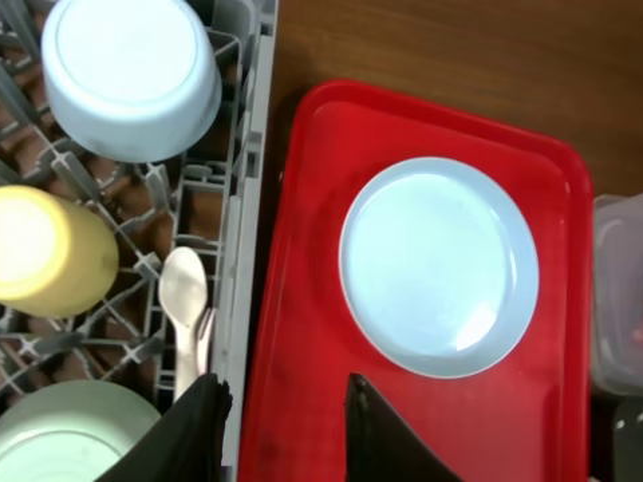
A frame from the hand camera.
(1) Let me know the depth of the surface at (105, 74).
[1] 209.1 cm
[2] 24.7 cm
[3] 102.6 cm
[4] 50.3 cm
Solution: [2] 24.7 cm
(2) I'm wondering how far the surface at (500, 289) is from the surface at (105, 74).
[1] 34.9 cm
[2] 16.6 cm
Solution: [1] 34.9 cm
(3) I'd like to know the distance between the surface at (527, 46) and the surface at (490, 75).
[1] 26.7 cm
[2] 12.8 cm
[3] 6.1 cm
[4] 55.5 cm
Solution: [3] 6.1 cm
